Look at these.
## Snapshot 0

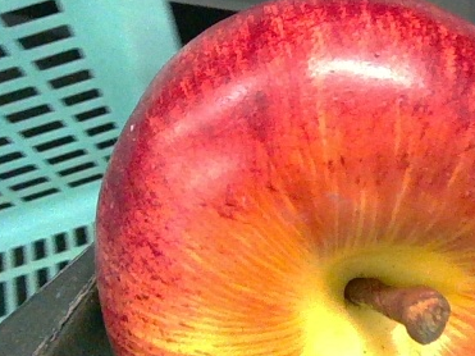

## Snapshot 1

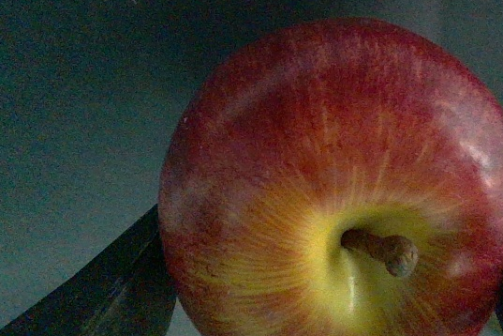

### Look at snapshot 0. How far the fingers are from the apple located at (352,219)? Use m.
The apple located at (352,219) is located 0.038 m from the end effector's fingertips.

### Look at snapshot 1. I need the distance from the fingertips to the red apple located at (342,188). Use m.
The straight-line distance between the gripper tips and the red apple located at (342,188) is 0.038 m.

